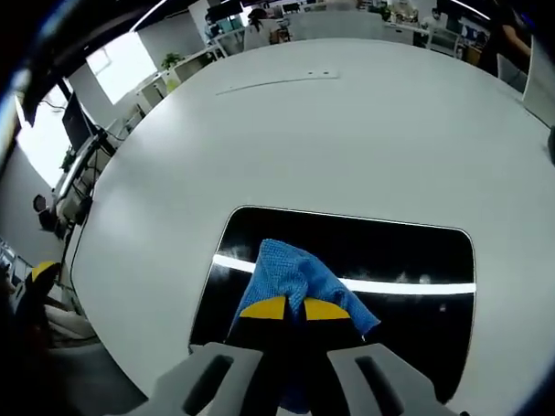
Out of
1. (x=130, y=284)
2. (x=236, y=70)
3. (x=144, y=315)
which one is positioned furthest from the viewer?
(x=236, y=70)

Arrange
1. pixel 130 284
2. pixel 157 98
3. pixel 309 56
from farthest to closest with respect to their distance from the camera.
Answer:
pixel 157 98 > pixel 309 56 > pixel 130 284

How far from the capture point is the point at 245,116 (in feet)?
0.976

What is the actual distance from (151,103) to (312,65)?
4914 mm

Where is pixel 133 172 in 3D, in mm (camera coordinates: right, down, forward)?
(-317, -81, 333)

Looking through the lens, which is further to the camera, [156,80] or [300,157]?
[156,80]

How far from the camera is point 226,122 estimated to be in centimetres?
30.4

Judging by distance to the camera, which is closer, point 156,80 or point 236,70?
point 236,70

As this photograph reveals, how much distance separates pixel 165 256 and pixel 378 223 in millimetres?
221

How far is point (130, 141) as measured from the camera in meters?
0.502

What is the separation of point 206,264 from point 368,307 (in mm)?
146

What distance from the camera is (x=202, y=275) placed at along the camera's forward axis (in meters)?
0.165

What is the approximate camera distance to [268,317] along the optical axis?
0.081 meters

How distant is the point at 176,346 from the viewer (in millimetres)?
131

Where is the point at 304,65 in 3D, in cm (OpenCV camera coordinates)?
(6.8, -37.2, 39.7)

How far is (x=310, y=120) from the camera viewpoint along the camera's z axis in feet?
0.807

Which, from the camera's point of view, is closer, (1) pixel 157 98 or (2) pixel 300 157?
(2) pixel 300 157

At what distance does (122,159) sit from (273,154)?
50.9cm

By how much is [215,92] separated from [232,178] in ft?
1.193

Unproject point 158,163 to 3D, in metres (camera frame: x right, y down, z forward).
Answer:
(-0.223, -0.085, 0.305)

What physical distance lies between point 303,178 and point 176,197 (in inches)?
6.58

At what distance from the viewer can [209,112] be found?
1.173ft

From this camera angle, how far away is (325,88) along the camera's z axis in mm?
296
